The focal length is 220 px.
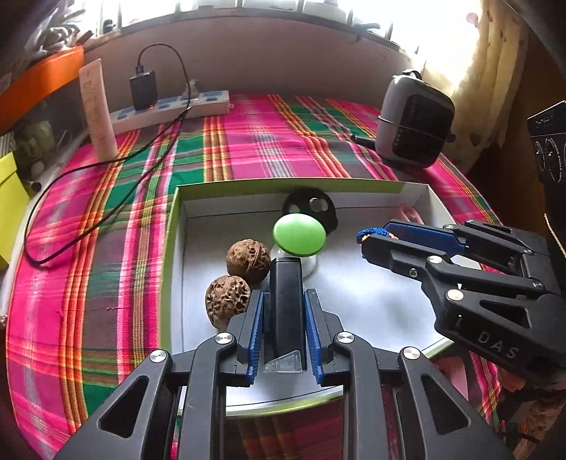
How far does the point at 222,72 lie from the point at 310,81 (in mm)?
215

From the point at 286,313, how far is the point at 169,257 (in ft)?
0.24

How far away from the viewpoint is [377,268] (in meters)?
0.16

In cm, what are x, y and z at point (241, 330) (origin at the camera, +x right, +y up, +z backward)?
(-1.8, -3.8, -8.5)

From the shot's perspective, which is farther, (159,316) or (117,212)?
(117,212)

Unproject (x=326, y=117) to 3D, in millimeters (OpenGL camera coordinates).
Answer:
(80, 225, -348)

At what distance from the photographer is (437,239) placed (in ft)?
0.37

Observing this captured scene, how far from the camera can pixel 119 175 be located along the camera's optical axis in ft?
0.64

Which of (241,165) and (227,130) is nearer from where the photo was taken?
(241,165)

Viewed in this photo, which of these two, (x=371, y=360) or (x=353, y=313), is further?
(x=353, y=313)

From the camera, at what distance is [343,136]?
301mm

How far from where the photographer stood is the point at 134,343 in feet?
0.35

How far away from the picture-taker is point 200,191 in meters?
0.15

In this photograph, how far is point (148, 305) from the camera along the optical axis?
0.12 metres

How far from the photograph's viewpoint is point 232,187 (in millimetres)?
155

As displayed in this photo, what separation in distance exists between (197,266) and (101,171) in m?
0.21

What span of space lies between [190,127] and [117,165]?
0.393ft

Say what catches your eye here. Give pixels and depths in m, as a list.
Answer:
- green-capped mushroom-shaped toy (299, 235): 0.133 m
- pink-and-green plaid tablecloth (268, 141): 0.258 m
